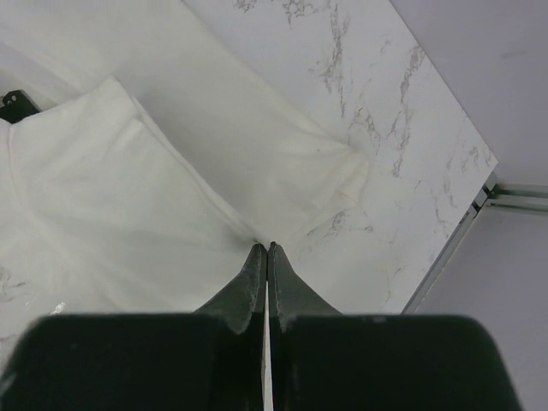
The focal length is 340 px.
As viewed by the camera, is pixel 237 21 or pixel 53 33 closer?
pixel 53 33

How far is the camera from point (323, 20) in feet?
1.076

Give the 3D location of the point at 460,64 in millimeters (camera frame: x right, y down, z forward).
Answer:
(207, -156, 365)

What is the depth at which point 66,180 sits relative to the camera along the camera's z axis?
0.241 meters

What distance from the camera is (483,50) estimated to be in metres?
0.336

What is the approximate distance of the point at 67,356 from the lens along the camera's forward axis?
0.103ft

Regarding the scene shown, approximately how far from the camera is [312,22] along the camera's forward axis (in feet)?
1.064

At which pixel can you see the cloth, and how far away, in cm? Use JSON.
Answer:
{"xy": [128, 197], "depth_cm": 24.7}

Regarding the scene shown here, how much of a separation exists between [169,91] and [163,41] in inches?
1.57

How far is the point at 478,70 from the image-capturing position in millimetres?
357

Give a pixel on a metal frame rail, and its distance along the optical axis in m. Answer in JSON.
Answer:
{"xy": [513, 197], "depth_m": 0.464}

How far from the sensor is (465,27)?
0.328m

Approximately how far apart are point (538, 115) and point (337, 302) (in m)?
0.296

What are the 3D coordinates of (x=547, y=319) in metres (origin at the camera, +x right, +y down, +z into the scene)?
(0.299, 0.124, 0.360)

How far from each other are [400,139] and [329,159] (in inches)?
3.99

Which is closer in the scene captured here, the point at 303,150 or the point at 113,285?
the point at 113,285

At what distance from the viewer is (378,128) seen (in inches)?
14.49

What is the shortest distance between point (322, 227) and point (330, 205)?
24mm

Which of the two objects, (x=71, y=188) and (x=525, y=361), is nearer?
(x=71, y=188)
